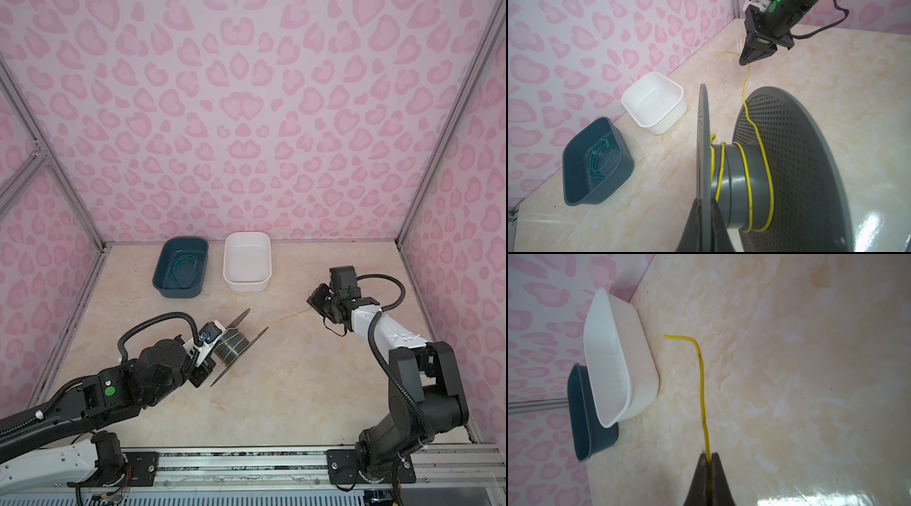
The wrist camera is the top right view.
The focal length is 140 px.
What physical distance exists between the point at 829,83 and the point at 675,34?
1.842ft

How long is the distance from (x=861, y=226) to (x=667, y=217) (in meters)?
0.339

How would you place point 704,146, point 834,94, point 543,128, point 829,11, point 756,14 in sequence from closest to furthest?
point 704,146
point 756,14
point 834,94
point 543,128
point 829,11

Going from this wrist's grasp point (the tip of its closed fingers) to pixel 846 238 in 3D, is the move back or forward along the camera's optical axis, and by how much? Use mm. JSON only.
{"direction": "back", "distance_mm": 34}

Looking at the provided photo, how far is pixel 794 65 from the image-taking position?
427mm

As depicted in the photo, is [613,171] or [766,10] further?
[613,171]

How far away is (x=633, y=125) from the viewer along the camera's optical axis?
20.00 inches

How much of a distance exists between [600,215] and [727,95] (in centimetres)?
46.2

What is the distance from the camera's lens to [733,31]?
25.33 inches

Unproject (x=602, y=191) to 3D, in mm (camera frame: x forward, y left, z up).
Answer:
(344, 247, -149)

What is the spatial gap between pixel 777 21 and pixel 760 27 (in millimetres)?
29

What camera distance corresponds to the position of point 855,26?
46.7cm

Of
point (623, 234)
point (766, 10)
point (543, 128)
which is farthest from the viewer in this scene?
point (543, 128)

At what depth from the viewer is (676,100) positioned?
50.5cm

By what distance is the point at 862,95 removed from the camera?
12.59 inches

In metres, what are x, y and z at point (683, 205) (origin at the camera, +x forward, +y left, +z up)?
(0.310, 0.045, -0.164)

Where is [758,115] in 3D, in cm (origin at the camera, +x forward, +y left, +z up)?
(14.5, -5.6, 1.0)

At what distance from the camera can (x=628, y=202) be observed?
0.353 meters

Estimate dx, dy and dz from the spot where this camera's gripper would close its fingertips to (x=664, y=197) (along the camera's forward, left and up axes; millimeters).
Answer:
(240, 93, -105)

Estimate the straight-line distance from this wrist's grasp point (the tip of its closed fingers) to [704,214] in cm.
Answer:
2.7

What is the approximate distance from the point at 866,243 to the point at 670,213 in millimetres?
328

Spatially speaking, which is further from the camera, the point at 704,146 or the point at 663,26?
the point at 663,26

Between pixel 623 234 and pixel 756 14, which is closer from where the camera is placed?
pixel 756 14

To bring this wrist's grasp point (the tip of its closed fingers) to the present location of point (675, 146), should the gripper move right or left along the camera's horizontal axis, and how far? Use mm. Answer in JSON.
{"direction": "left", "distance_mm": 82}

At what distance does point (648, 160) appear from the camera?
0.404 m

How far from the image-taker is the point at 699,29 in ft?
2.147

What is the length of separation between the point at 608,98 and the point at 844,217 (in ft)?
2.140
